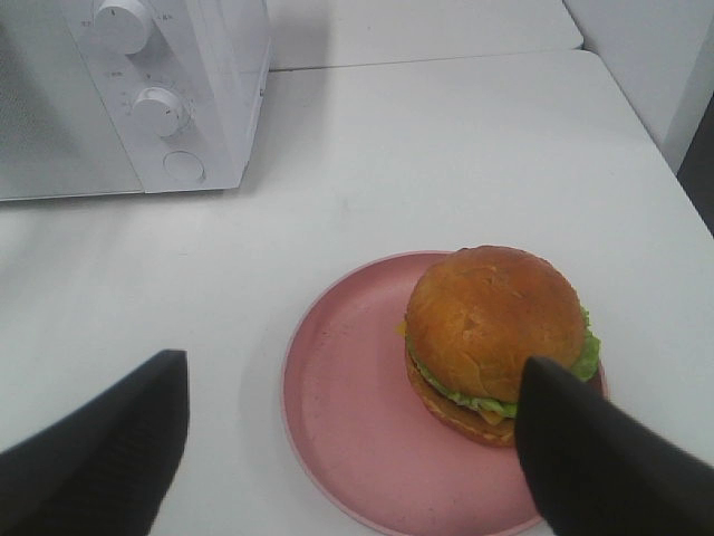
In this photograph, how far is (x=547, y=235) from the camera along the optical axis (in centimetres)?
48.1

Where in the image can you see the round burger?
[497,335]

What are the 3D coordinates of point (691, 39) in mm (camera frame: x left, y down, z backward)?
(-295, -183, -497)

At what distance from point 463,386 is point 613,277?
196 millimetres

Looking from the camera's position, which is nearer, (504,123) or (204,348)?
(204,348)

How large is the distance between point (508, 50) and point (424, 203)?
0.987 ft

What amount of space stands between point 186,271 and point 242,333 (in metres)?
0.09

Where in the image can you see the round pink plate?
(346, 414)

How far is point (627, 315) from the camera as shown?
0.42 metres

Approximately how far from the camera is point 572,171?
0.54 m

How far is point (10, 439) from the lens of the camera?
1.274ft

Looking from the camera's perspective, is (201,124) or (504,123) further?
(504,123)

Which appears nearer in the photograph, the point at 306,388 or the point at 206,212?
the point at 306,388

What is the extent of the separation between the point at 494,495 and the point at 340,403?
4.38 inches

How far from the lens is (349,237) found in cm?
49.6

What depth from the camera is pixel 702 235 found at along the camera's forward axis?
470mm

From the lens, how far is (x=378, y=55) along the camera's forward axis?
719mm

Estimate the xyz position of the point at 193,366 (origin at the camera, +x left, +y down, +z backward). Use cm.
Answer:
(12.2, 8.9, -41.5)

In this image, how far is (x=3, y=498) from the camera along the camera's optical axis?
6.4 centimetres
